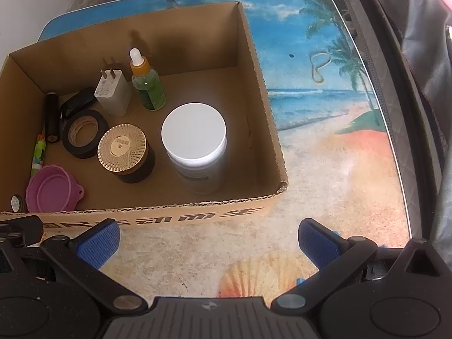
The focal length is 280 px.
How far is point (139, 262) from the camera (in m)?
0.277
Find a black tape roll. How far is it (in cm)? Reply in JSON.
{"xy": [84, 132], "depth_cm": 34.3}
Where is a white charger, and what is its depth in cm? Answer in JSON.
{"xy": [112, 94], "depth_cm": 30.8}
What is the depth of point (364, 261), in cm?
7.0
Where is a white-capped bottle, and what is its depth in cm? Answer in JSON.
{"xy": [196, 146], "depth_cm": 20.9}
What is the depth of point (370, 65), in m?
0.603
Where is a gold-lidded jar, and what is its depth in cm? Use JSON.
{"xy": [125, 154], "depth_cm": 27.9}
